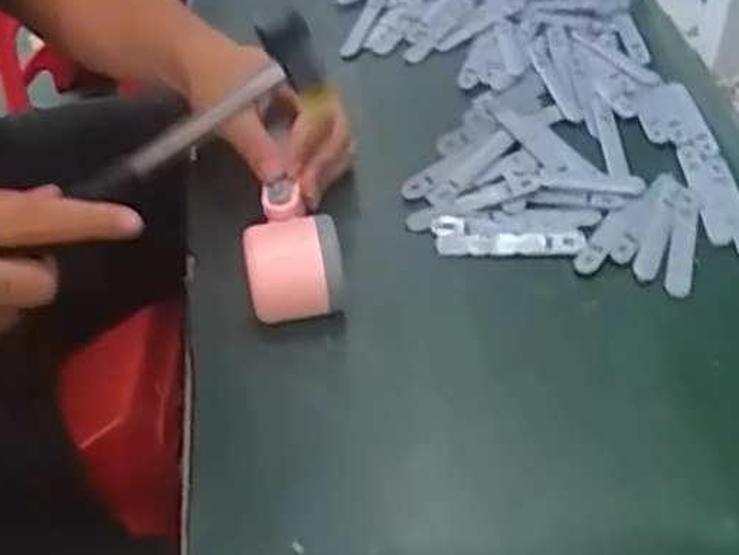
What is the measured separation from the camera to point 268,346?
551 mm

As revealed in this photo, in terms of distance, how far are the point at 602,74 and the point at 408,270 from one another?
25.5 cm

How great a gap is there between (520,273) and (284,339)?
15.4cm

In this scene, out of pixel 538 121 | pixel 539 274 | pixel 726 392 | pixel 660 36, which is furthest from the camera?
pixel 660 36

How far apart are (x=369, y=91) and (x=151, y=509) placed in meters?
0.438

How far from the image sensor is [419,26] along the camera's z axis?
773 millimetres

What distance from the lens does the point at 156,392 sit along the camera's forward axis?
2.730 ft

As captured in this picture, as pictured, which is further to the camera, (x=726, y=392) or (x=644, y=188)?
(x=644, y=188)

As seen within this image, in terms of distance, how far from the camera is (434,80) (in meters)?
0.737

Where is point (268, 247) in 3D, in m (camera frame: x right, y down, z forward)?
(-0.060, -0.018, 0.553)

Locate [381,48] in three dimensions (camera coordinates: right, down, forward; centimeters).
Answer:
(1.0, -18.7, 75.6)

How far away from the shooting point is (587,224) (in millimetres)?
604

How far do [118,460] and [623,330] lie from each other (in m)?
0.507

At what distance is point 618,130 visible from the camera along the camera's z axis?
0.668 metres

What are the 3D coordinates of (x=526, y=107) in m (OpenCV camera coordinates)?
(0.118, -0.128, 0.693)

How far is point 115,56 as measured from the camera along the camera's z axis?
0.678m

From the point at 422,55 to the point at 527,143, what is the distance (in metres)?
0.147

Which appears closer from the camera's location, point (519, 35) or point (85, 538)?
point (85, 538)

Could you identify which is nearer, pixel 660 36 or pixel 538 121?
pixel 538 121

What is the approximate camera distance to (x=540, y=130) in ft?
2.211

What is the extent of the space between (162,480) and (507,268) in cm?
44.1

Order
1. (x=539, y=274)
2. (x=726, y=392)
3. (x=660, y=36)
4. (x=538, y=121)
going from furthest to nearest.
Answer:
1. (x=660, y=36)
2. (x=538, y=121)
3. (x=539, y=274)
4. (x=726, y=392)

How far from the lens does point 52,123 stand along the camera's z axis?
0.818m
